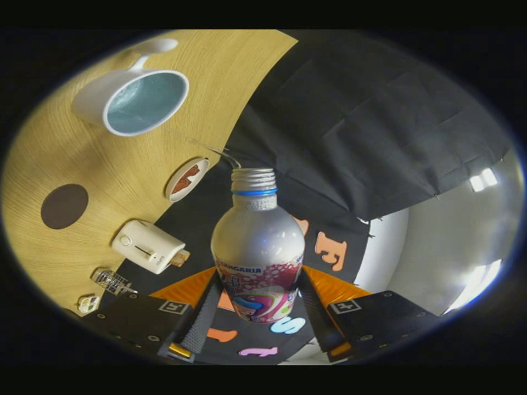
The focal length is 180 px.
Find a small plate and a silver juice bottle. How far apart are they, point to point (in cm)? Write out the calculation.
Small plate: at (200, 162), depth ~ 53.1 cm
Silver juice bottle: at (257, 236), depth ~ 10.1 cm
Difference across the image ~ 24.5 cm
Depth difference = 53.1 - 10.1 = 43.0 cm
Straight-line distance = sqrt(difference across the image**2 + depth difference**2) = sqrt(24.5**2 + 43.0**2) = 49.5 cm
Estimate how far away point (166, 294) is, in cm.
9.4
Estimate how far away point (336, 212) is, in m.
1.065
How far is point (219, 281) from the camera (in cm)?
13.4
